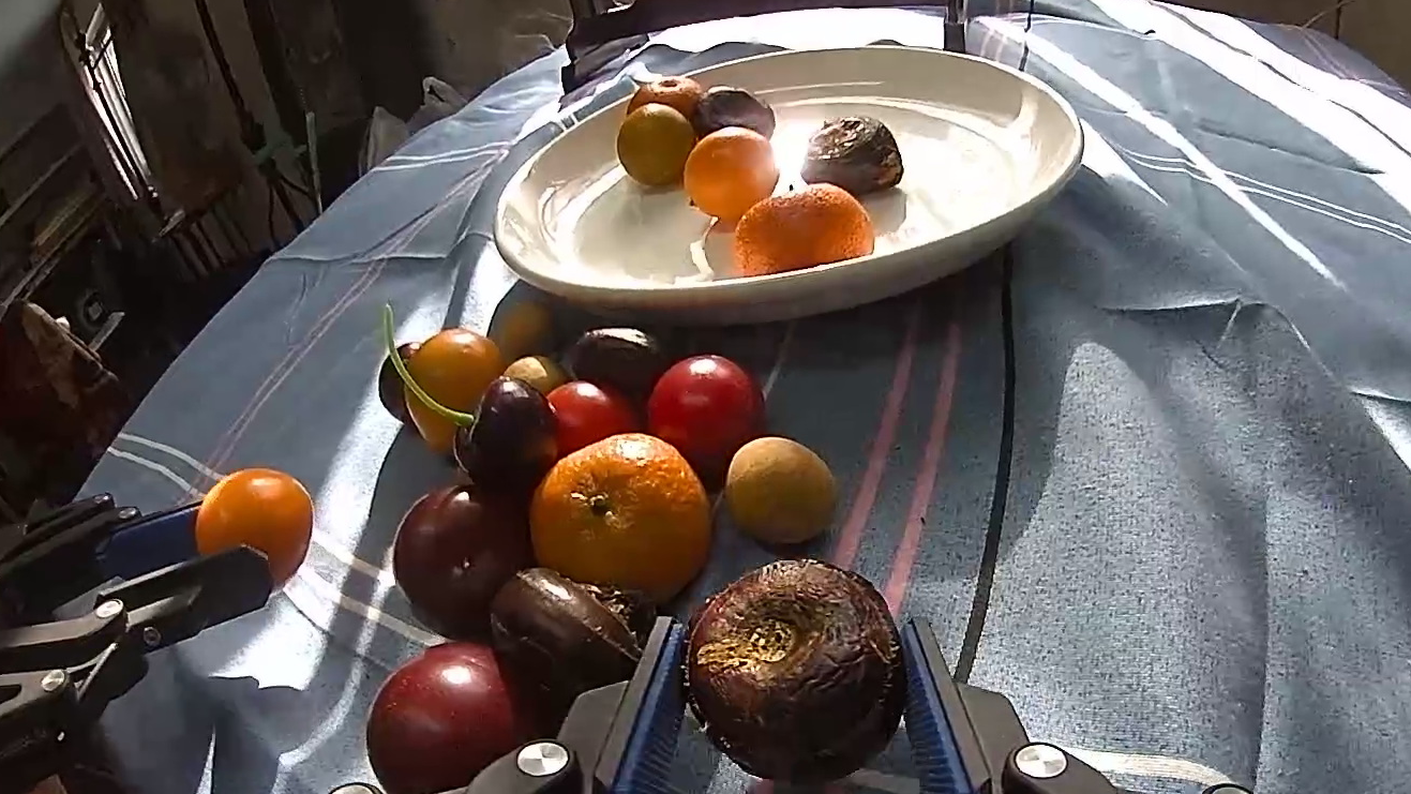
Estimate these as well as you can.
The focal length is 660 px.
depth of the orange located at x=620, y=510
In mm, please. 140 millimeters
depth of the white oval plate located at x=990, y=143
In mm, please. 274 millimeters
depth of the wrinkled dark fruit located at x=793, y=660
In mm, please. 107 millimeters
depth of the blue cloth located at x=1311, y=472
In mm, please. 143 millimeters
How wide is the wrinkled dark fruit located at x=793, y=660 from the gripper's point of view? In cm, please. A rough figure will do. 4 centimeters
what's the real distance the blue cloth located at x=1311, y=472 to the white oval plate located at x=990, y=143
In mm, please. 209 millimeters
